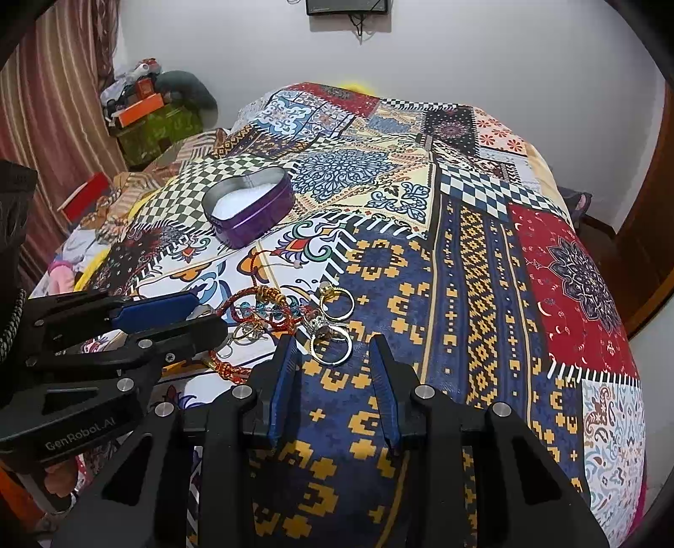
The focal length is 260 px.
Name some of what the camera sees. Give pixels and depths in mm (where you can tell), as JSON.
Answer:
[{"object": "gold-toned ring", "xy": [331, 350]}, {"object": "pale stone", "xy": [324, 286], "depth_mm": 160}]

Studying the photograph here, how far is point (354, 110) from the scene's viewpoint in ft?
1.968

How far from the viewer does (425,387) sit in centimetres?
8.0

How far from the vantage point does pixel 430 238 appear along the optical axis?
7.77 inches

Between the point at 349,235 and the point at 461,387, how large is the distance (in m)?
0.128

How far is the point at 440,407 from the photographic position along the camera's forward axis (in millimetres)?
68

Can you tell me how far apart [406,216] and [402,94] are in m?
1.324

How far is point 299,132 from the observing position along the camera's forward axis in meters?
0.498

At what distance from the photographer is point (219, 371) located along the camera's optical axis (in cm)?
11.6

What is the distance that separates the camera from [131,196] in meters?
0.665

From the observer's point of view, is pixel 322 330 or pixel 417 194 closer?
pixel 322 330

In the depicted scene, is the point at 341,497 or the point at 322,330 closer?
the point at 341,497

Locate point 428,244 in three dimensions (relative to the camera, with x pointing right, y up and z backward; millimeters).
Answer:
(71, 23, -193)

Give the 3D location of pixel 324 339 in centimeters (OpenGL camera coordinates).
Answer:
(-0.7, -3.4, -13.3)

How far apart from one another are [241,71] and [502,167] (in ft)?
4.959

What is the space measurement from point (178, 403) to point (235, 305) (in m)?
0.072

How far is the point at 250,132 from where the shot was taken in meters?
0.463

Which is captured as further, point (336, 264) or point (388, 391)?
point (336, 264)
